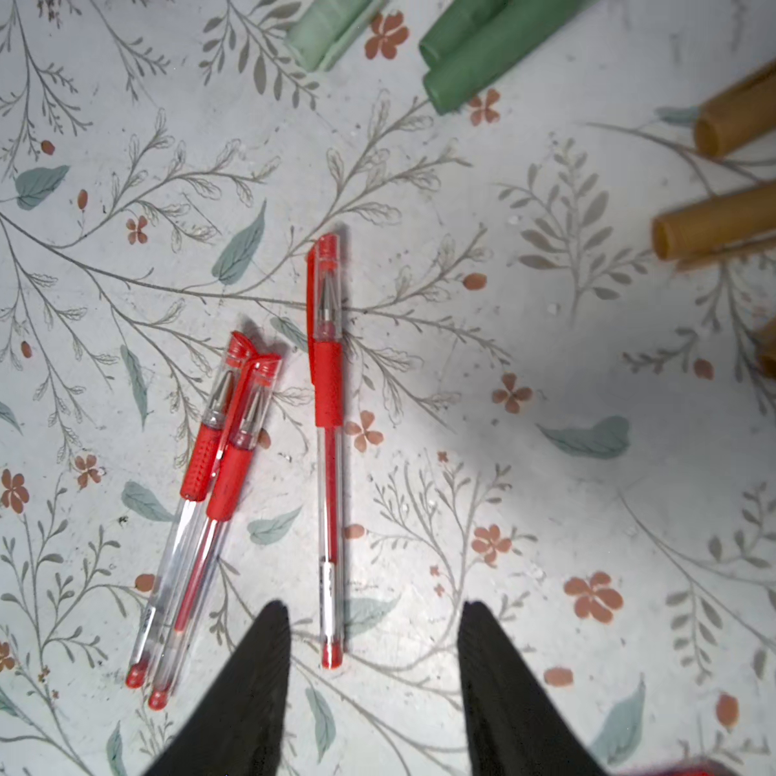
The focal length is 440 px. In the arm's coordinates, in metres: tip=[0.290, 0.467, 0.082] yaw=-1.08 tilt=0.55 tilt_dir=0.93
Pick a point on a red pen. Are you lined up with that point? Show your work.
Red pen: pixel (324, 311)
Spot straight below the gripper: (428, 536)
Error right in the image ≈ -0.036 m
Error up in the image ≈ 0.076 m
Image right, in the arm's axes = (cos(yaw), sin(yaw)) = (cos(-1.08), sin(-1.08)) = (0.471, -0.882)
Image up, in the arm's axes = (-sin(yaw), cos(yaw)) = (0.882, 0.471)
Move = error right · image right + error up · image up = -0.036 · (0.471, -0.882) + 0.076 · (0.882, 0.471) = (0.050, 0.068) m
Target = tip + move = (0.290, 0.467) + (0.050, 0.068) = (0.340, 0.535) m
Length of the move = √(0.050² + 0.068²) = 0.084 m
Lined up (within 0.02 m)? 0.084 ≥ 0.02, so no
